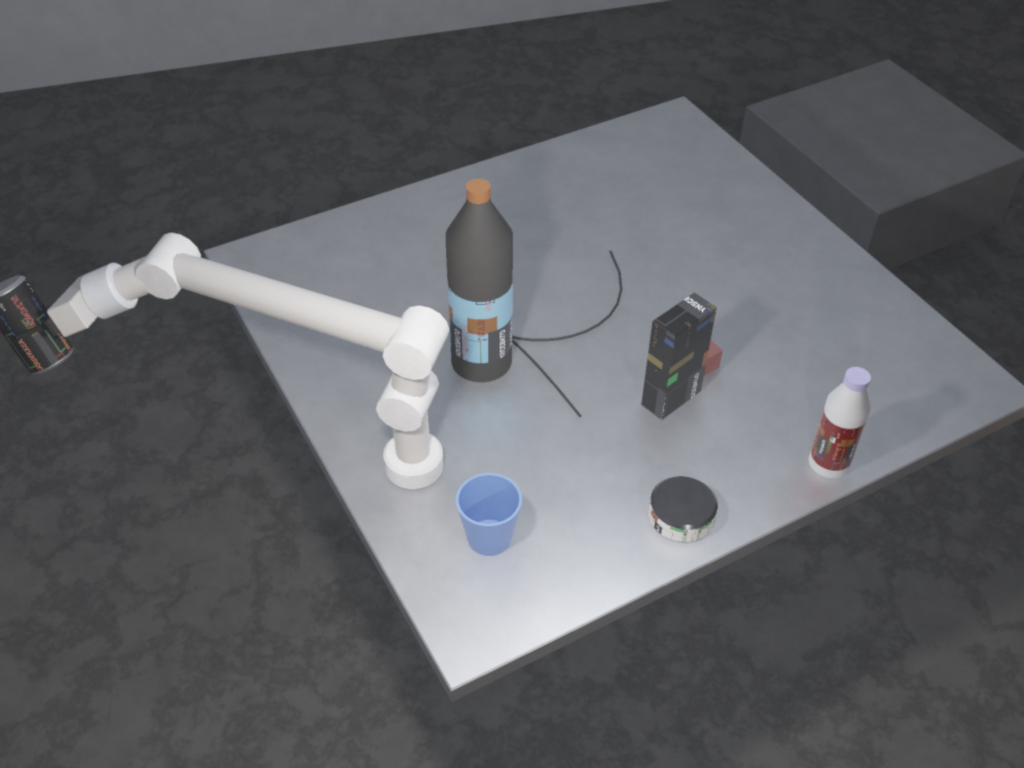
(1) hey which is further back, the bottle at 841,425 or the spot at 684,622
Solution: The spot at 684,622
(2) distance camera the can at 682,508
I need it in feet.
Solution: 4.6 ft
(3) Camera distance of the cup at 489,507? I need it in feet.
Solution: 4.6 ft
(4) From the spot at 665,314, how far is the spot at 706,487? I need it in feet.
Solution: 0.8 ft
(5) Quick one: the spot at 895,135 nearer the lens than the spot at 706,487? (Y/N)
Solution: N
(6) For this image, is the spot at 856,407 less than 8 ft away from the camera? (Y/N)
Solution: Y
(7) Tell me the distance from the viewpoint to the spot at 470,619. I need it in feet.
Solution: 4.4 ft
(8) Camera-to-spot at 424,474 range? I need it in feet.
Solution: 4.7 ft
